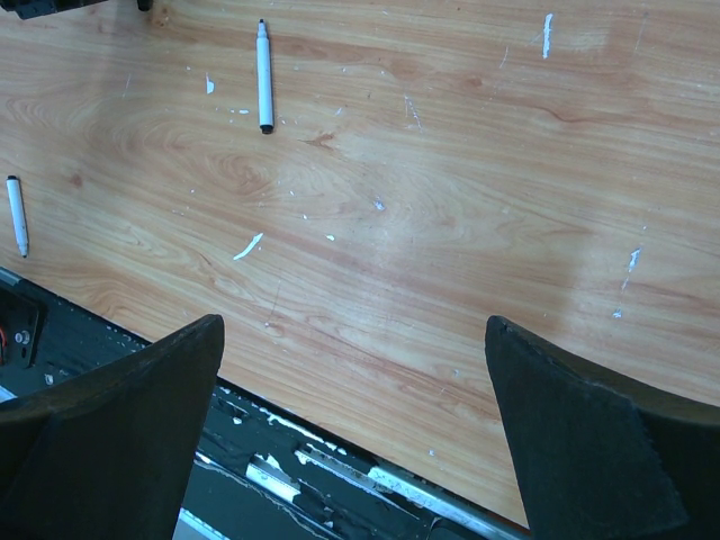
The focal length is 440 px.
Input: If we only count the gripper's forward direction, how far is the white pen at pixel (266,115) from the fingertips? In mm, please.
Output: The along-axis distance from the fingertips to the white pen at pixel (266,115) works out to 217 millimeters.
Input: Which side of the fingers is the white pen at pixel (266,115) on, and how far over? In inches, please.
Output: Seen from the wrist camera, the white pen at pixel (266,115) is offset from the fingertips by 2.4 inches left.
